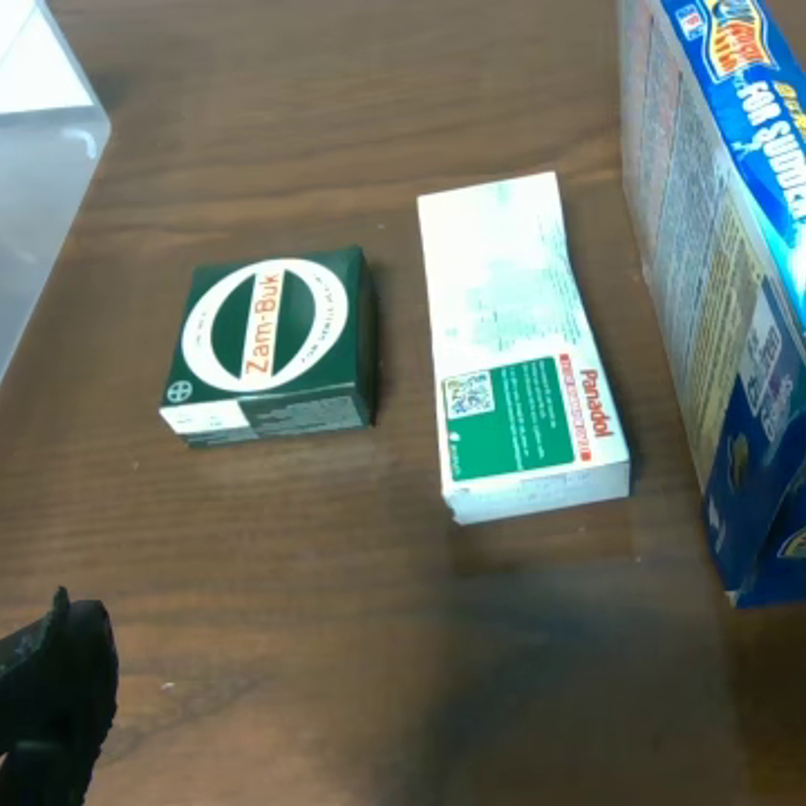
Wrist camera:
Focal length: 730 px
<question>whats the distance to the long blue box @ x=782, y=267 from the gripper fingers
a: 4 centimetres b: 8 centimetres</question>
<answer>b</answer>
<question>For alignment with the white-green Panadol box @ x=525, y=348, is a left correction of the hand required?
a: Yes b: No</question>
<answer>b</answer>
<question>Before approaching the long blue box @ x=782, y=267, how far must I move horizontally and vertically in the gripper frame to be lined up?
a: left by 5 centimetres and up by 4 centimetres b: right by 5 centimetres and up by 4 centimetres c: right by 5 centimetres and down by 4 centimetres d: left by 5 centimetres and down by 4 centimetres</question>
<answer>b</answer>
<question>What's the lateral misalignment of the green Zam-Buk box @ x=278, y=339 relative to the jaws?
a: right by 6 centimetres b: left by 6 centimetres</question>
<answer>b</answer>
